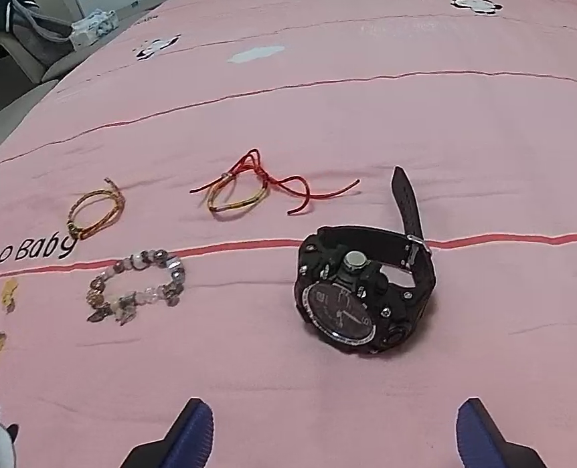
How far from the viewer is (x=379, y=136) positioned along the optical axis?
12.63 inches

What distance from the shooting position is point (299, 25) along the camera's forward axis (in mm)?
616

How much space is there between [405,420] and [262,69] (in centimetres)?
45.0

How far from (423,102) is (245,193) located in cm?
18.5

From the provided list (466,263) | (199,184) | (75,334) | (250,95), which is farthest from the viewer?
(250,95)

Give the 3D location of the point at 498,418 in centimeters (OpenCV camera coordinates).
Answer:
(9.0, 7.7, 14.7)

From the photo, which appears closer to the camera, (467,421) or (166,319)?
(467,421)

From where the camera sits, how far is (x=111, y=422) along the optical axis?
189 mm

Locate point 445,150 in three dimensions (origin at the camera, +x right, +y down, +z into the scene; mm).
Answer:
(116, -67, 292)

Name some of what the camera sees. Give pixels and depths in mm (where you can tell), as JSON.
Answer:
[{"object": "pink bed sheet", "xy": [533, 135], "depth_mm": 289}, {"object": "red cord bracelet", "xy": [259, 188]}, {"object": "braided gold bracelet", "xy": [96, 210]}, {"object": "black watch", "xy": [365, 289], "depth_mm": 170}, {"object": "beaded charm bracelet", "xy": [136, 287]}]

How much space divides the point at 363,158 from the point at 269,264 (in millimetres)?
116

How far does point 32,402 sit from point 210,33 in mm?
692

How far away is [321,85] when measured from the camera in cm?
41.8

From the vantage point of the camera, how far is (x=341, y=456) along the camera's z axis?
0.153m

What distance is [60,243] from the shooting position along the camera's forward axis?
12.69 inches

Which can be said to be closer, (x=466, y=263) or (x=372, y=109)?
(x=466, y=263)

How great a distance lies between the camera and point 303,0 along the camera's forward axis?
77.1cm

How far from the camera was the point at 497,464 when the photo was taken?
0.073m
